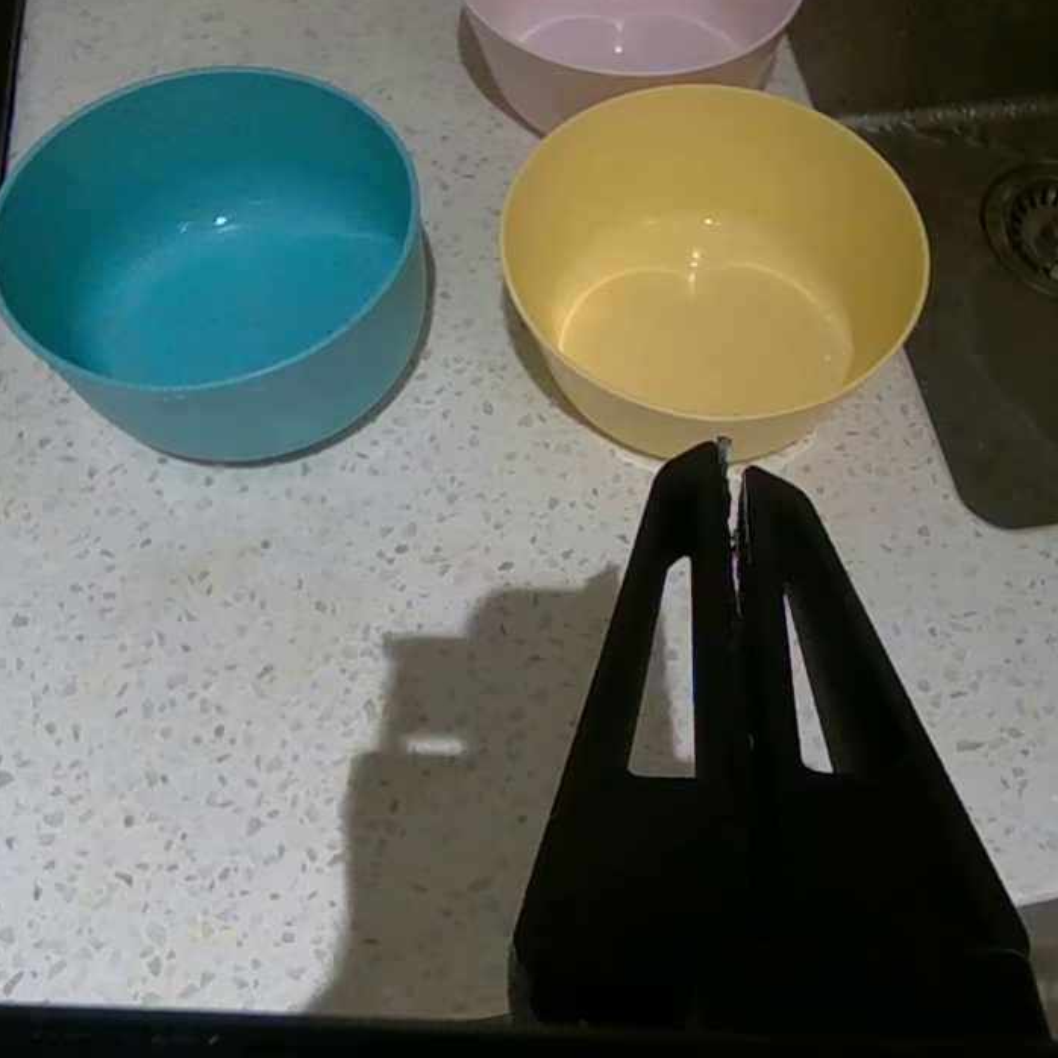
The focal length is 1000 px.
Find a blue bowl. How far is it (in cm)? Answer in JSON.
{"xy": [214, 253], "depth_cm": 32.8}
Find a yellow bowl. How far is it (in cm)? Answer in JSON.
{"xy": [716, 262], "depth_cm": 33.8}
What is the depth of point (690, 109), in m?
0.317
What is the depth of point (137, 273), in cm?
32.2
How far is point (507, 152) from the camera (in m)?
0.361
